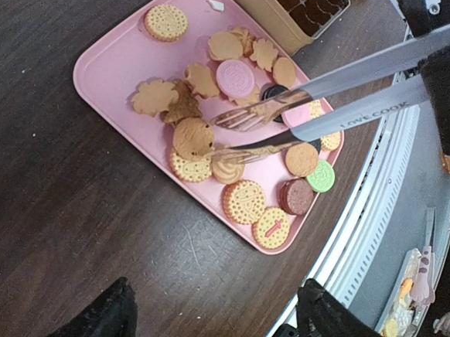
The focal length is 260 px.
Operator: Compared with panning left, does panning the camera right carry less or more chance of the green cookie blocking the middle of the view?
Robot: More
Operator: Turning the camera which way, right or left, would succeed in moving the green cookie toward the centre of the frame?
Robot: Right
